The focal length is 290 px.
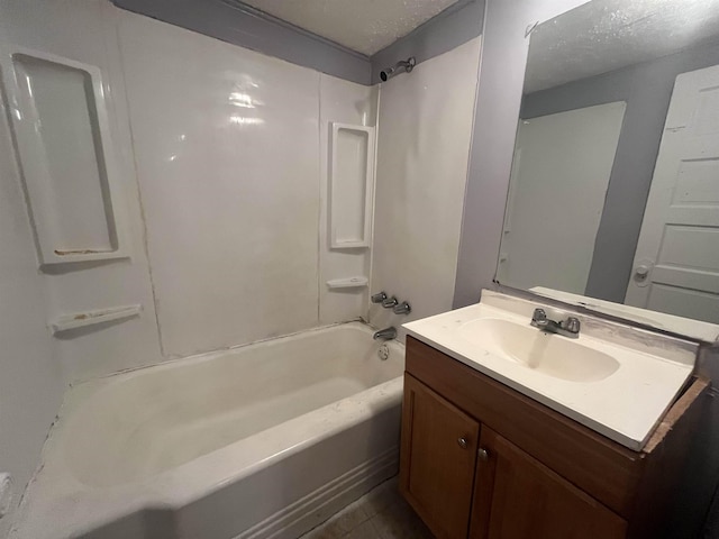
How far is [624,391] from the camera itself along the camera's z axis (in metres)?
0.66

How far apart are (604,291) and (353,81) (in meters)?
1.62

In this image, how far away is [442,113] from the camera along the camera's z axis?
136cm

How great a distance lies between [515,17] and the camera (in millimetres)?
1063

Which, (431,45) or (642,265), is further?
(431,45)

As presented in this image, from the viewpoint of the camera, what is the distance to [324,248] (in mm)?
1796

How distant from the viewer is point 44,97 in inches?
40.1

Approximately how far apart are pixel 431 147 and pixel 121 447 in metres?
1.92

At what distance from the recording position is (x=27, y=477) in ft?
2.58

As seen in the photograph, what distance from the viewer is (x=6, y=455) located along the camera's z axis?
0.70m

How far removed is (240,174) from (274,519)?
4.77 ft

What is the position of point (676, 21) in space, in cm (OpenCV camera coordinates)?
(87, -68, 78)

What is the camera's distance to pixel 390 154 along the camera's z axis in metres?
1.67

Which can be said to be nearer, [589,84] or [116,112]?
[589,84]

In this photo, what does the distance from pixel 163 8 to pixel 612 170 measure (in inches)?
70.5

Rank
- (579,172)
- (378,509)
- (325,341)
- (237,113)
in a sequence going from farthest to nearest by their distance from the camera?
(325,341) > (237,113) > (378,509) > (579,172)

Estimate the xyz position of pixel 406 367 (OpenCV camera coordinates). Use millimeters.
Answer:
(169, 356, 1034)

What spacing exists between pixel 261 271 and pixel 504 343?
4.11ft

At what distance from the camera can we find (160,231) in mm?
1308

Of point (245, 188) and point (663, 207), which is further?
point (245, 188)

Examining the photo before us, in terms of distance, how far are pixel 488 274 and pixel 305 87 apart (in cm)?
135

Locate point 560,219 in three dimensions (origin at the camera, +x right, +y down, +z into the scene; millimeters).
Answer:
(739, -184, 1053)

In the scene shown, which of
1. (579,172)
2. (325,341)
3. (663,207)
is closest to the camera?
(663,207)
